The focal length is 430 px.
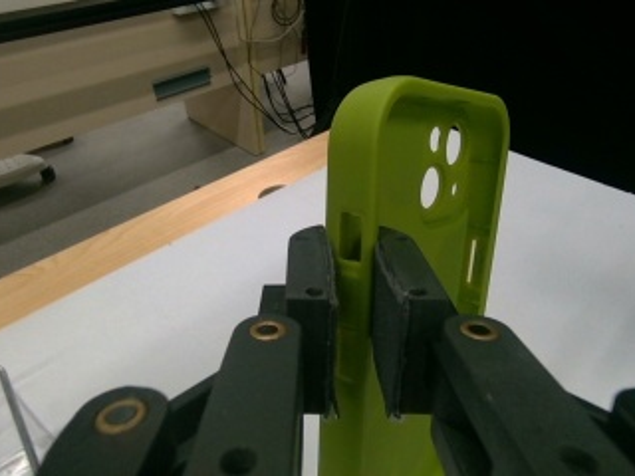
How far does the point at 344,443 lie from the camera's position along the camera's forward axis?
0.10 metres

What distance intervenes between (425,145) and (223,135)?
6.328 feet

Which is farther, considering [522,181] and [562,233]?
[522,181]

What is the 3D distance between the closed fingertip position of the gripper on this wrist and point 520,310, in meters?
0.29

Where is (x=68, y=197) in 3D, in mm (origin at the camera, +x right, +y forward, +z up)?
(-942, 1593, 154)

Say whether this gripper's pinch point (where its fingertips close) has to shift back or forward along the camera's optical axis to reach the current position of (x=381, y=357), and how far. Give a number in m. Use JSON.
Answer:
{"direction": "back", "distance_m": 0.032}

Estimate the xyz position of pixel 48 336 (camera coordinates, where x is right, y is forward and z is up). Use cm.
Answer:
(-21.5, 33.5, -7.9)

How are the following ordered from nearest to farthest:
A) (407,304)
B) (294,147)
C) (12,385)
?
1. (407,304)
2. (12,385)
3. (294,147)

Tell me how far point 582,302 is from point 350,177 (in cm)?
34.7

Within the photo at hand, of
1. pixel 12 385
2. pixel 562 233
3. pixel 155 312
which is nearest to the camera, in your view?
pixel 12 385

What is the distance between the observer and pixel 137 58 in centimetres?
130.9

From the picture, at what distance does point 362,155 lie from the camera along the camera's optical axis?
0.08 metres

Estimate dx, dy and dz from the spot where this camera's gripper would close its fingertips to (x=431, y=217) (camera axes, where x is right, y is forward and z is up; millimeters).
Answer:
(27, 12, 13)

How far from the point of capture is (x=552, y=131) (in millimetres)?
1165

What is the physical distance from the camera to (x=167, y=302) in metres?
0.36

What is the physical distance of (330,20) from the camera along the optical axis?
53.39 inches

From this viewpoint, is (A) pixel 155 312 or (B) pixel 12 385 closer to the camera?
(B) pixel 12 385

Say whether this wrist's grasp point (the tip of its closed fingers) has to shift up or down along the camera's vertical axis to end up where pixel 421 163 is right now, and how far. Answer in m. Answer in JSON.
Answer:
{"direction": "up", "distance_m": 0.027}

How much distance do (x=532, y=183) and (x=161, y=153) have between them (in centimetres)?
165.4

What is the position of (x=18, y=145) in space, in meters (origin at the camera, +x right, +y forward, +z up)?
(-0.861, 1.206, 0.266)

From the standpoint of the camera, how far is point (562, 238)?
0.41 meters

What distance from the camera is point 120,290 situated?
1.217 feet

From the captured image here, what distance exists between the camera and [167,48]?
53.36 inches

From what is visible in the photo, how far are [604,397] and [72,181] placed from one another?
6.051ft

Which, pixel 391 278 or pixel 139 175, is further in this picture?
pixel 139 175

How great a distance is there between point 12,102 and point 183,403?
1.41 meters
